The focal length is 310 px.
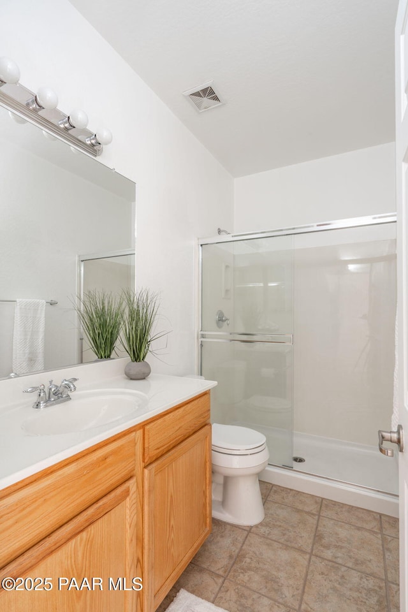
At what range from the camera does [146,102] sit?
6.37ft

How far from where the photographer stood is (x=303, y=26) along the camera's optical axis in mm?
1569

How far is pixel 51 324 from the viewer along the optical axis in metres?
1.36

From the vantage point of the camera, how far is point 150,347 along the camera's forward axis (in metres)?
1.95

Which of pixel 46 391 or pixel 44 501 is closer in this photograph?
pixel 44 501

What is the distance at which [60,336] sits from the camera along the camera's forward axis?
1387mm

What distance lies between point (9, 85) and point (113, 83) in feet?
2.30

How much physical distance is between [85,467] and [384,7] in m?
2.25

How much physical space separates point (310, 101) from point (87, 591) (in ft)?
8.79

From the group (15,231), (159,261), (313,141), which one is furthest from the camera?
(313,141)

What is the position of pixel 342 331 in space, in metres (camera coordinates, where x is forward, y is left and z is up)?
(2.77, -1.22, -0.23)

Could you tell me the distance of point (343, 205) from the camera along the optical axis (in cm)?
274

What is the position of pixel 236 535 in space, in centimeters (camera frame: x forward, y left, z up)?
(169, -17, -124)

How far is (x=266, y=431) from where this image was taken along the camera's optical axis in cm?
234

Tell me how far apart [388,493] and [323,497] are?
1.27 feet

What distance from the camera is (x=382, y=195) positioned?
8.51 ft

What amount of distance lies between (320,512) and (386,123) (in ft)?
8.87

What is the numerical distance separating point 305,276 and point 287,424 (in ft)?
4.41

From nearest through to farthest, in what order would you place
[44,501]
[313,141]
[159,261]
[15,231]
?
[44,501], [15,231], [159,261], [313,141]

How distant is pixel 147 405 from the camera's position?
1.16 metres

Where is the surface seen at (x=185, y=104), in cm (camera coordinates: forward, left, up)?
(212, 13, 137)

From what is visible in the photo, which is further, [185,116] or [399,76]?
[185,116]

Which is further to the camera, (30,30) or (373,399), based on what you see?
(373,399)
